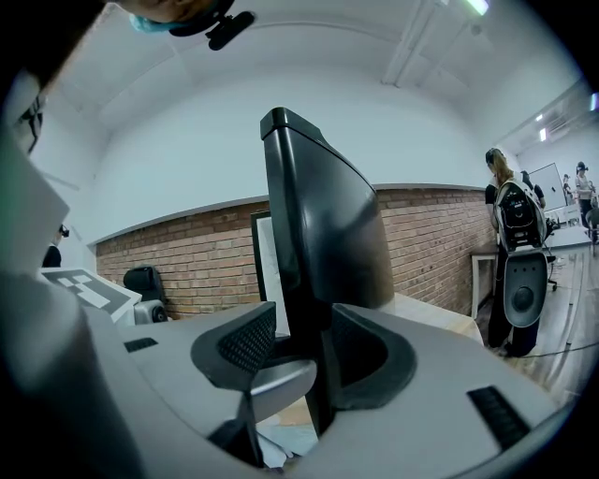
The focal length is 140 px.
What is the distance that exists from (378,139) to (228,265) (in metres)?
1.392

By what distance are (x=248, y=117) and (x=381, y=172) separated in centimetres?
103.6

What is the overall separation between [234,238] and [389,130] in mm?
1461

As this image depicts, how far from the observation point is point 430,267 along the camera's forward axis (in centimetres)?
88.0

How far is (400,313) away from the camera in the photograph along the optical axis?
473 millimetres

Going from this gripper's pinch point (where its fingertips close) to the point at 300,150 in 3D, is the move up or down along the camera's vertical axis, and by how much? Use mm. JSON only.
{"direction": "up", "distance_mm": 137}

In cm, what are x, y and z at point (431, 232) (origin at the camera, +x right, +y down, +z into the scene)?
(107.7, -2.5, 91.7)

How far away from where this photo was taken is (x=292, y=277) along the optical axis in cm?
10.9

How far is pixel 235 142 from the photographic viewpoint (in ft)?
2.638

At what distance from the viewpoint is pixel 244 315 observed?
0.079 m

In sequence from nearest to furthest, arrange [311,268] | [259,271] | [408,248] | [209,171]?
[311,268]
[259,271]
[209,171]
[408,248]

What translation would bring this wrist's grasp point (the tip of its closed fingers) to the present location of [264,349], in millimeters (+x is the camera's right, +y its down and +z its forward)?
(-19, 27, -24)

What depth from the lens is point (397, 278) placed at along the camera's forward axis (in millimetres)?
862

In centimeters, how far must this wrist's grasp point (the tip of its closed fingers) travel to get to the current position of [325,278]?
3.4

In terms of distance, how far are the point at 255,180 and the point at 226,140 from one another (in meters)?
0.415

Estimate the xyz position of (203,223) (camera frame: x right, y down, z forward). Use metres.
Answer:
(-0.675, -0.086, 0.869)

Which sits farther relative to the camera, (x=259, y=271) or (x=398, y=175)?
(x=398, y=175)

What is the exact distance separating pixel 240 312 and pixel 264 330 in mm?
21

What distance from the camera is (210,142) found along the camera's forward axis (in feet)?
2.610

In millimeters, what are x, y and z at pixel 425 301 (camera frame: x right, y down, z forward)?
(988, 526, 845)

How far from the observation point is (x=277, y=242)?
0.116m

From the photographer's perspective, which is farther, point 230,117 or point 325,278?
point 230,117

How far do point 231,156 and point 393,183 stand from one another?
3.570 feet

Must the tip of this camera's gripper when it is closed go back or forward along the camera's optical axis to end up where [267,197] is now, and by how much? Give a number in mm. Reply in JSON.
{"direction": "forward", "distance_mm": 705}

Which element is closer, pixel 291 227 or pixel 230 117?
pixel 291 227

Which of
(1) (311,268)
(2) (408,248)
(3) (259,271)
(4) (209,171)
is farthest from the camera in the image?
(2) (408,248)

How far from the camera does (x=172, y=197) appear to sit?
0.741 meters
